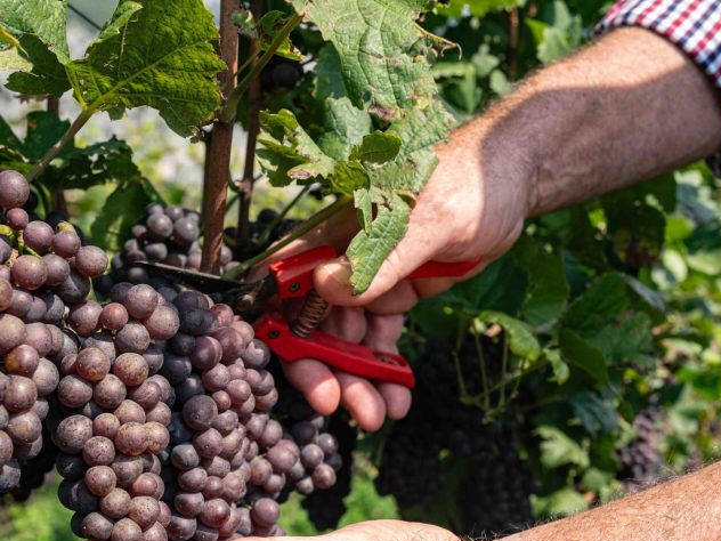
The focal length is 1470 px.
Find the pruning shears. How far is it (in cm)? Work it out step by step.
Pixel: (308, 315)
Edges: (137, 264), (407, 363)
Size in the image = sqrt((407 - 137)^2 + (363 - 264)^2) = 288 px
Real size ≈ 13.0 cm
Depth = focal length * real size / size in the image = 1470 * 13.0 / 288 = 66.4 cm
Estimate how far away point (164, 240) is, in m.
0.647
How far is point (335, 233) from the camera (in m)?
0.674
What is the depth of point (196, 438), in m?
0.594
